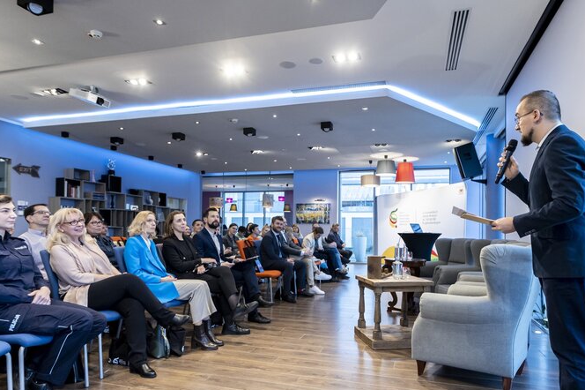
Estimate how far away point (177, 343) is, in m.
3.584
